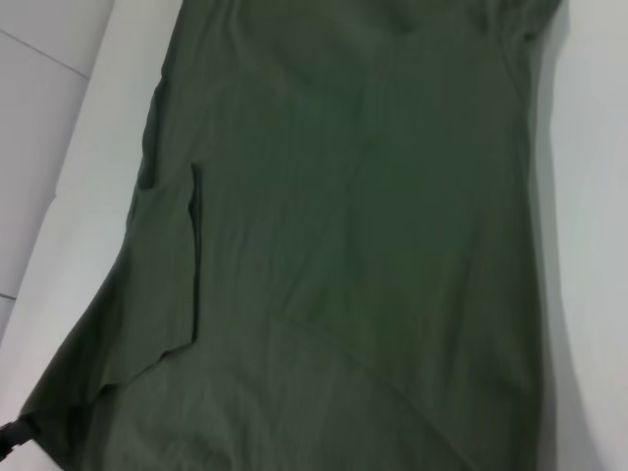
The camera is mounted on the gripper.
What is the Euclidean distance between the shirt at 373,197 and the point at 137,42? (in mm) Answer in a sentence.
The shirt at 373,197 and the point at 137,42 are 645 mm apart.

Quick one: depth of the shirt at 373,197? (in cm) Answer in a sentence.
The camera is separated from the shirt at 373,197 by 35.2 cm.

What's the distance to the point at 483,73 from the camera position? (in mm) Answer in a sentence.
In camera coordinates, the point at 483,73 has a depth of 318 mm.

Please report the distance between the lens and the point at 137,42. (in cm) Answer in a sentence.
The point at 137,42 sits 86.5 cm from the camera.

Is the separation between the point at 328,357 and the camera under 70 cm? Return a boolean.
True

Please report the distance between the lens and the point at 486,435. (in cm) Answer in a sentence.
The point at 486,435 has a depth from the camera of 24.6 cm.

